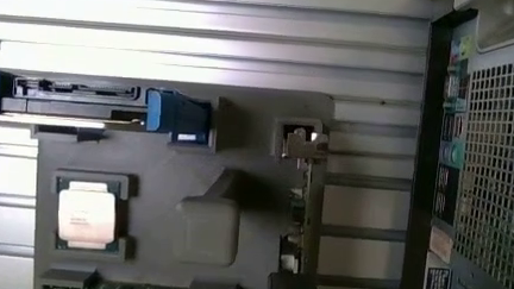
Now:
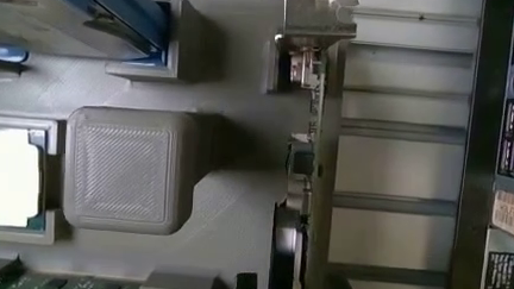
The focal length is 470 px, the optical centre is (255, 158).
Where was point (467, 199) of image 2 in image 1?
[413, 230]
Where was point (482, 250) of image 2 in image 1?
[424, 266]
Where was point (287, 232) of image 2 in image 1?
[288, 258]
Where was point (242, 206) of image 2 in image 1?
[256, 234]
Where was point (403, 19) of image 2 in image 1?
[370, 103]
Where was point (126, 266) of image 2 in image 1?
[173, 277]
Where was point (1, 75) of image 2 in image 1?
[86, 142]
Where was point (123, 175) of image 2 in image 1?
[205, 238]
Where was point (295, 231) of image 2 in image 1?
[294, 257]
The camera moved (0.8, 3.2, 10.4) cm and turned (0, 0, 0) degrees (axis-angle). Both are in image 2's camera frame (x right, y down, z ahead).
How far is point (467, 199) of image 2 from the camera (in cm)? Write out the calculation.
Match in image 1: (413, 230)
Lens distortion: small
Without the rotation = (413, 230) rotated by (0, 0, 0) degrees = (413, 230)
Parallax in x = 413 - 467 = -54 px
Pixels from centre = 413 - 255 = 158 px
Depth = (focal length × move right - pixels from centre × move ahead) / parallax = (470 × 0.8 - 158 × 10.4) / (-54) = (376 - 1643.2) / (-54) = -1267.2 / (-54) = 23.5 cm
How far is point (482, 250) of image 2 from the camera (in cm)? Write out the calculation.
Match in image 1: (424, 266)
Lens distortion: small
Without the rotation = (424, 266) rotated by (0, 0, 0) degrees = (424, 266)
Parallax in x = 424 - 482 = -58 px
Pixels from centre = 424 - 255 = 169 px
Depth = (focal length × move right - pixels from centre × move ahead) / parallax = (470 × 0.8 - 169 × 10.4) / (-58) = (376 - 1757.6) / (-58) = -1381.6 / (-58) = 23.8 cm
